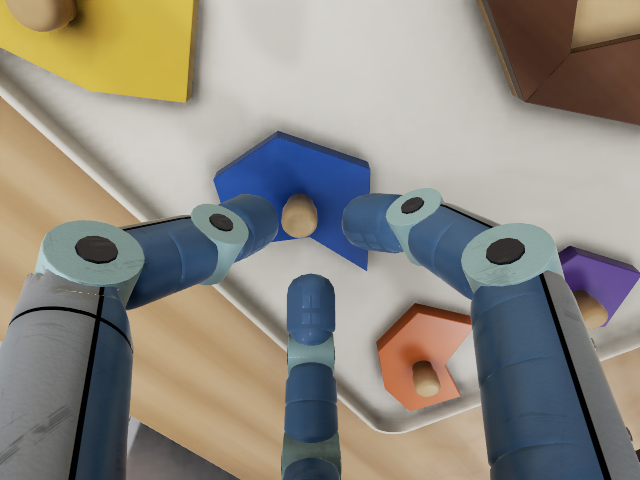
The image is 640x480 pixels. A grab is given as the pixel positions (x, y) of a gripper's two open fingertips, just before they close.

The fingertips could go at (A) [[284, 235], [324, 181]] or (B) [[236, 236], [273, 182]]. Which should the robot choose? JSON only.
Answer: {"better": "A", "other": "slips"}

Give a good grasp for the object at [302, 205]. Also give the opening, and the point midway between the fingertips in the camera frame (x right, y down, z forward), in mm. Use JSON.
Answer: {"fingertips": [[257, 203], [340, 211]], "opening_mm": 36, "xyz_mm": [-9, -14, 169]}

